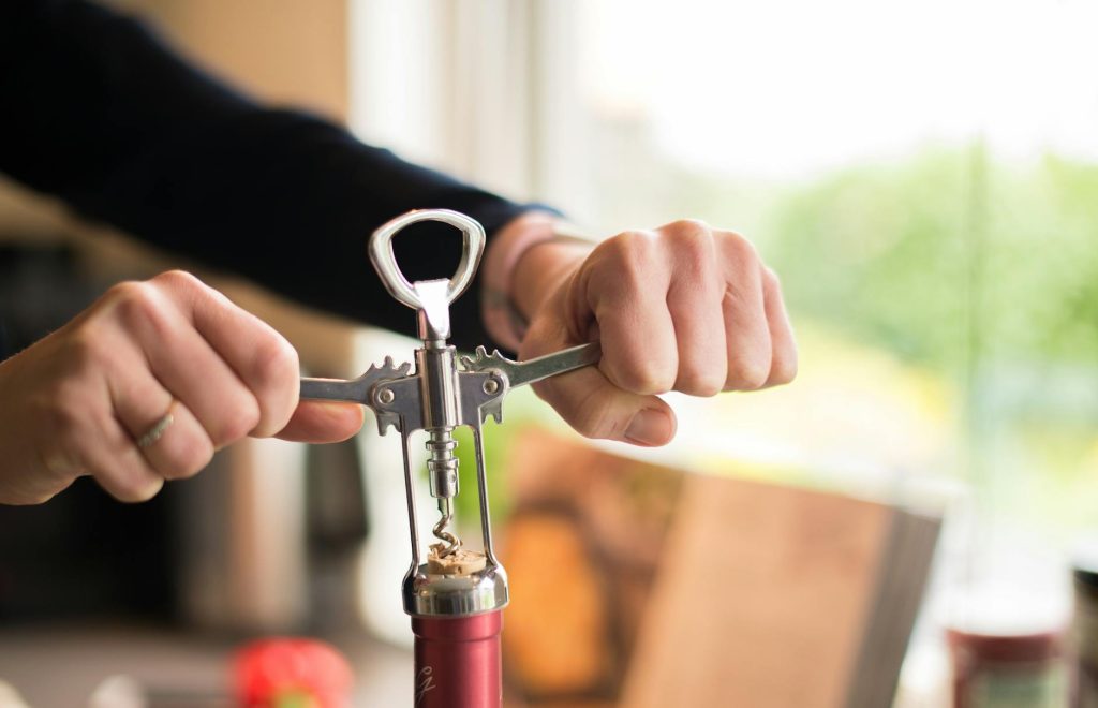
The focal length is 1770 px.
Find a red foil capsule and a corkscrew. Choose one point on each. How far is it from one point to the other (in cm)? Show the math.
Red foil capsule: at (458, 661), depth: about 57.8 cm
Corkscrew: at (442, 408), depth: about 58.8 cm
Offset in the image plane: about 8.3 cm
Depth offset = 58.8 - 57.8 = 1.0 cm
Straight-line distance = sqrt(offset in the image plane^2 + depth offset^2) = sqrt(8.3^2 + 1.0^2) = 8.4 cm
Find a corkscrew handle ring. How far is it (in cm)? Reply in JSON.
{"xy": [395, 271], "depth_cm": 59.0}
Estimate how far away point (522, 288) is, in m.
0.79
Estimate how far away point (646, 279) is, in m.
0.64
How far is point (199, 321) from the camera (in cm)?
57.8
